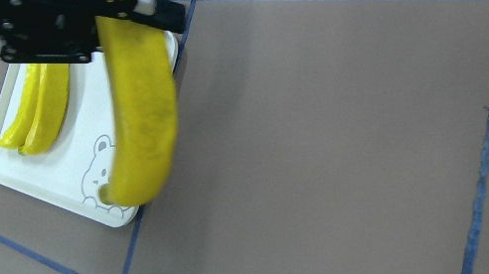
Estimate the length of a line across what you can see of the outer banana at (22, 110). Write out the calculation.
Physical size ≈ 12.3 cm
Opposite edges: (6, 147), (39, 72)
Apparent size = √((39 − 6)² + (147 − 72)²) = 82 px
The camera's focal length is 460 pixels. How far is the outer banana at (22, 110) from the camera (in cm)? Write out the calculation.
Depth = focal length × physical size / apparent size = 460 × 12.3 / 82 = 69.0 cm
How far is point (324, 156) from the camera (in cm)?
48.2
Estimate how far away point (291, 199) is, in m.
0.490
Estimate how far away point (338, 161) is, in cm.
47.3
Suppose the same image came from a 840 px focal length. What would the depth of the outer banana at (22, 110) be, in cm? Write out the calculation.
Depth = focal length × physical size / apparent size = 840 × 12.3 / 82 = 126.0 cm
